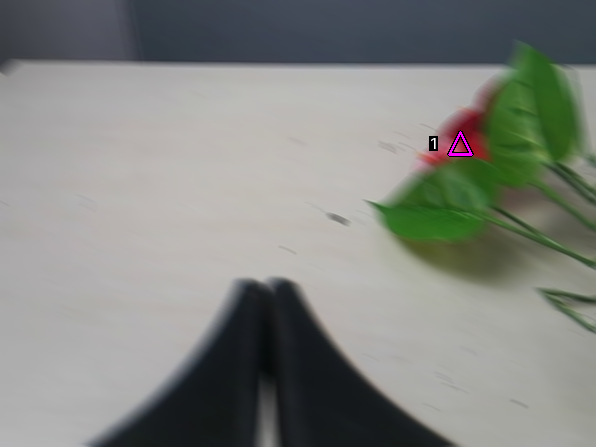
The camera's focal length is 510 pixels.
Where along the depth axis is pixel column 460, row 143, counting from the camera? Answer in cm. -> 38.0 cm
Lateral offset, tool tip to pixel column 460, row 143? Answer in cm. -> 14.6 cm right
